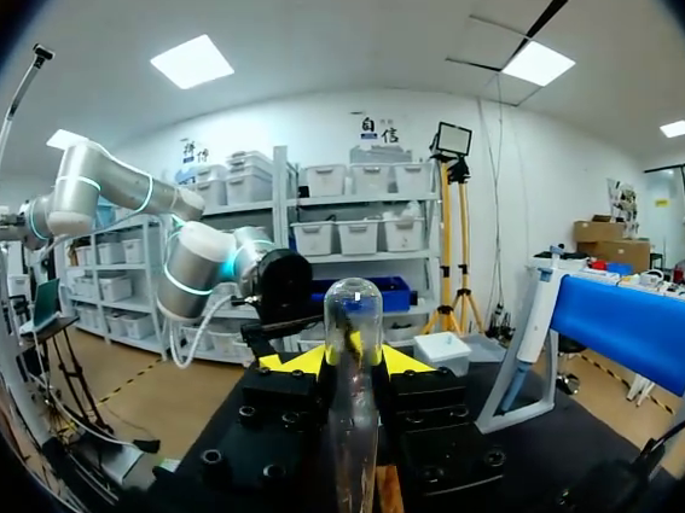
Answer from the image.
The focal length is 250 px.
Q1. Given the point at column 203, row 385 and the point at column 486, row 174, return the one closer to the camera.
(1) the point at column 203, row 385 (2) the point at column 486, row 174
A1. (1) the point at column 203, row 385

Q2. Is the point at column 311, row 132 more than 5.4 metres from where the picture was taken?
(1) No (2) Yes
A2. (1) No

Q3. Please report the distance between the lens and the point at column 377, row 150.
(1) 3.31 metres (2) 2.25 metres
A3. (2) 2.25 metres

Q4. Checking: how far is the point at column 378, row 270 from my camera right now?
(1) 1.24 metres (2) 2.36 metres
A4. (2) 2.36 metres

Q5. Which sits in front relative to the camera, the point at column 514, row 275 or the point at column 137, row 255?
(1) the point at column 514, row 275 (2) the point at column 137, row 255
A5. (2) the point at column 137, row 255

